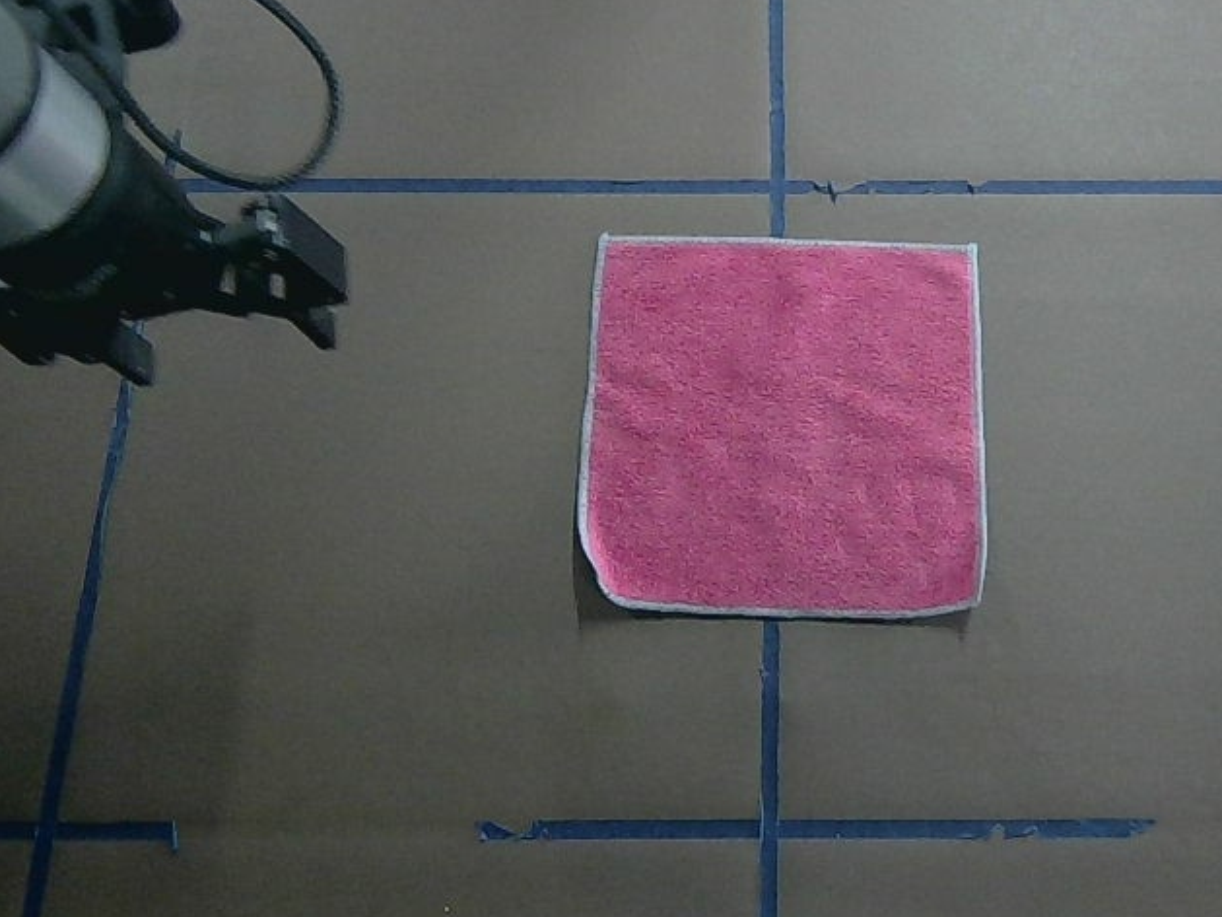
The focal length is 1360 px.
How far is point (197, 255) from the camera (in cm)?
57.0
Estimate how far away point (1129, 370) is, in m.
0.853
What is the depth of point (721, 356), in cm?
85.1
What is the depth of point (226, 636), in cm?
79.1
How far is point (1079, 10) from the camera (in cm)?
94.6
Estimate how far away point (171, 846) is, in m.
0.751
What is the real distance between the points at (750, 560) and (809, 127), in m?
0.297
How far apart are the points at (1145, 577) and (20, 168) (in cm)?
61.7
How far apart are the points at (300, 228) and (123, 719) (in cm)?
35.8
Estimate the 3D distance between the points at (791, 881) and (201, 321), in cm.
49.8
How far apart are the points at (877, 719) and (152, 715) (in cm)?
41.3
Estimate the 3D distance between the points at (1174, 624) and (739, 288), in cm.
33.5
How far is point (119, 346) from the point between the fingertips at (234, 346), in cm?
5.0
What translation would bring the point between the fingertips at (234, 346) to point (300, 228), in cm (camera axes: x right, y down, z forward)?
5.9, -5.2, -7.2
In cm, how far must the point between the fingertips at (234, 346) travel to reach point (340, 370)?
18.5
